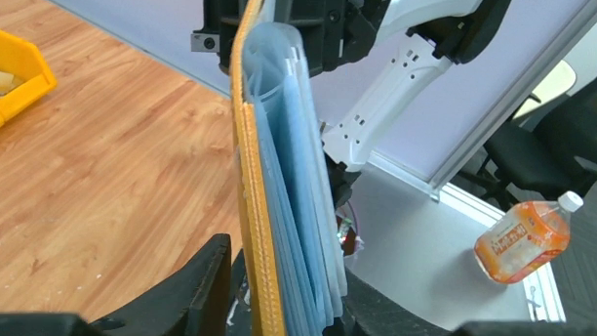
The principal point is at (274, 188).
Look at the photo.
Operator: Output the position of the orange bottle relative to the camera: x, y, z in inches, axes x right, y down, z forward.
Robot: (17.2, 3.4, 28.5)
